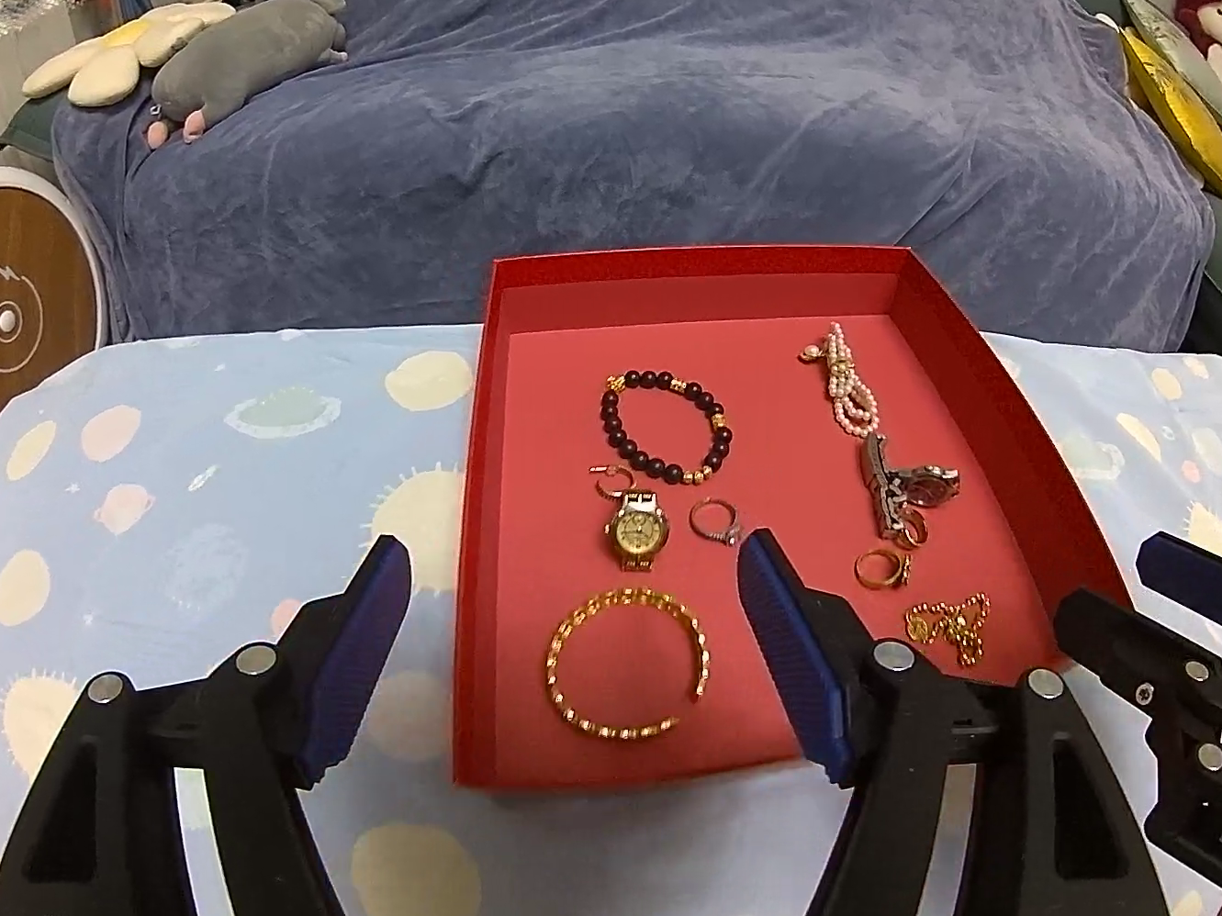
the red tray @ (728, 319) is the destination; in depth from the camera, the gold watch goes farther
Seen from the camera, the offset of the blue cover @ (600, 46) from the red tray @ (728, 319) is 46 mm left, 550 mm up and 510 mm forward.
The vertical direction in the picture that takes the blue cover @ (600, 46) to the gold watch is down.
